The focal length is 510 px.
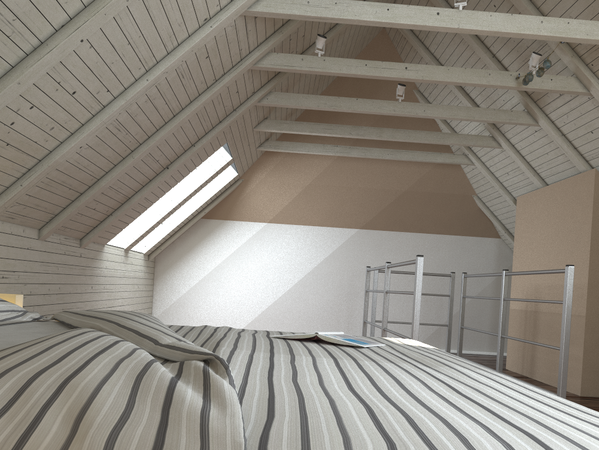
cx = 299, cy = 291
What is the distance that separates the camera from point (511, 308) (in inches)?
180

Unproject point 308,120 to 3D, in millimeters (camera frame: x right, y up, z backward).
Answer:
(87, 1640, -4924)

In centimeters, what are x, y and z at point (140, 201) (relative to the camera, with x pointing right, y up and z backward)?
(-114, 64, -368)

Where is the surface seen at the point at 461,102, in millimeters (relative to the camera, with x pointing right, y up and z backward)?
(1362, 1590, -4332)

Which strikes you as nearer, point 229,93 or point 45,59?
point 45,59

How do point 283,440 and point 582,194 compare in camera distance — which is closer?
point 283,440

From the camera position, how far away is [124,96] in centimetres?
228

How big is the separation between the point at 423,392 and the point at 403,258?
16.2 ft

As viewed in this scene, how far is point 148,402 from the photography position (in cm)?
60

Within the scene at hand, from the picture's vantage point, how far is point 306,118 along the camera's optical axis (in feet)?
16.1

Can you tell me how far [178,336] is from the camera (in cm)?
116

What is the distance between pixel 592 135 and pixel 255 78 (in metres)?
2.22

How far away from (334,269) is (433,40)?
96.9 inches

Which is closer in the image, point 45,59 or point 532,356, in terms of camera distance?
point 45,59

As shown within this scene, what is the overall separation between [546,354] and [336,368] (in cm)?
347

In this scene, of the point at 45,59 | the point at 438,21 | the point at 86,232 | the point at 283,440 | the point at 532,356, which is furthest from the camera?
the point at 532,356

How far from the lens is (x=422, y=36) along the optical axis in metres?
4.08

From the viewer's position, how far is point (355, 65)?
2992 millimetres

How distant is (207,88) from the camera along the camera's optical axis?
9.46ft

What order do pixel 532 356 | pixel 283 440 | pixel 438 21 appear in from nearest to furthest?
pixel 283 440
pixel 438 21
pixel 532 356

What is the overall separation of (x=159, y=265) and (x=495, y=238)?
3.70 meters

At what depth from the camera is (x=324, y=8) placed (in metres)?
2.38

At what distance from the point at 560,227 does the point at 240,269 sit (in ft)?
10.3
